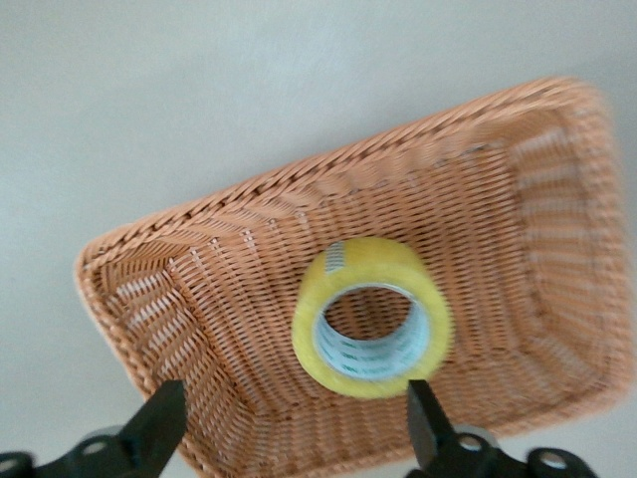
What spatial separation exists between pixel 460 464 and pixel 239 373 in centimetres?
27.8

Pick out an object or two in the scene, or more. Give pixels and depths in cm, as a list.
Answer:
- tape [373,317]: 32.4 cm

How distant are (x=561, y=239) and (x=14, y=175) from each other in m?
0.40

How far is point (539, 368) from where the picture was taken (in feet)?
1.01

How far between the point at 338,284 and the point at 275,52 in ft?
0.53

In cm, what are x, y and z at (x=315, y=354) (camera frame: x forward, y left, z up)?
(27.4, 0.5, -7.9)

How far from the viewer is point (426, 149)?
24.4 centimetres

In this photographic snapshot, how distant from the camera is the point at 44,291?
319 mm

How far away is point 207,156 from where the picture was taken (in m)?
0.28

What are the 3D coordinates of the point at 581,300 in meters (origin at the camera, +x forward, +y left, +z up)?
(0.275, -0.187, -0.041)

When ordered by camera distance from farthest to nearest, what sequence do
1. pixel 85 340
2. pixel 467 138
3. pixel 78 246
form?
pixel 85 340
pixel 78 246
pixel 467 138

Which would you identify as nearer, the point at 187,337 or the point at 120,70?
the point at 120,70

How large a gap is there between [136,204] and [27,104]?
9.9 cm

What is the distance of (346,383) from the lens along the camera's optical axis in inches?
11.27

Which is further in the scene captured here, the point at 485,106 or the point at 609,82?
the point at 609,82

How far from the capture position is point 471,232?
0.30 meters

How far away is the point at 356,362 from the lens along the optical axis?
30.0cm

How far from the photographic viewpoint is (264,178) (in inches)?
8.98
